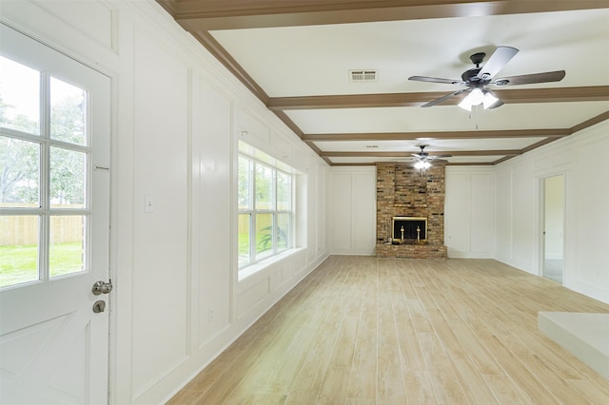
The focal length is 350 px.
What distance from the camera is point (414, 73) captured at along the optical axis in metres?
3.61

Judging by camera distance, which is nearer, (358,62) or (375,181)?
(358,62)

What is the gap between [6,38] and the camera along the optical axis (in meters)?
1.33

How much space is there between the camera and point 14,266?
4.51ft

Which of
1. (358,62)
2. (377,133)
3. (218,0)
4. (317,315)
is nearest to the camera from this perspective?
(218,0)

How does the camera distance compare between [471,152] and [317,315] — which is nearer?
[317,315]

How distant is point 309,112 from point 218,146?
7.57 feet

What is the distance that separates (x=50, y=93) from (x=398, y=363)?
3.16 m

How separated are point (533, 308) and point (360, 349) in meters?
3.12

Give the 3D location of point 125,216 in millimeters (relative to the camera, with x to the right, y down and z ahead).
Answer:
(-1023, 79, 2012)

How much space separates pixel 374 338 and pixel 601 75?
363 cm

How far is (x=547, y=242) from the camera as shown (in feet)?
34.8

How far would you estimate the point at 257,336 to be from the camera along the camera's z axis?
3.85 m

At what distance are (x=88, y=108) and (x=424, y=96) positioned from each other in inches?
144

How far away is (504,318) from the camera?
4.50 metres

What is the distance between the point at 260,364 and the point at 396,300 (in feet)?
9.48

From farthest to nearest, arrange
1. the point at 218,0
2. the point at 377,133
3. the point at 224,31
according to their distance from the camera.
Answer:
the point at 377,133 > the point at 224,31 > the point at 218,0

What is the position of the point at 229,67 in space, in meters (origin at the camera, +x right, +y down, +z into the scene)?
(-0.70, -1.28, 3.33)

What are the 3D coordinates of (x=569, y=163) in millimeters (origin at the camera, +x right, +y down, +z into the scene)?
(4756, -709, 6332)

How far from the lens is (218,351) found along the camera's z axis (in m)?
3.30

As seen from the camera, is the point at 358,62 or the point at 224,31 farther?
the point at 358,62

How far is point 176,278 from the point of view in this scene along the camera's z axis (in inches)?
101

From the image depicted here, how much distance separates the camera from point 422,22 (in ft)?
8.54
